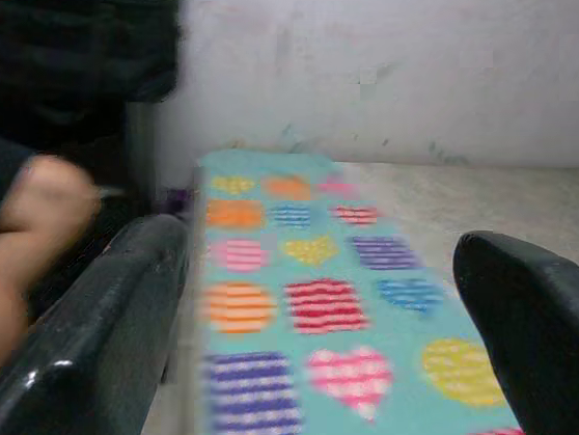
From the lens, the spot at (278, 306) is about 723 mm away.
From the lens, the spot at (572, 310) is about 64 mm away.
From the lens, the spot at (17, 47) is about 861 mm away.
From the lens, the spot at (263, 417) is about 528 mm away.
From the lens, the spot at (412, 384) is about 596 mm away.
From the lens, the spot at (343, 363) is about 621 mm away.
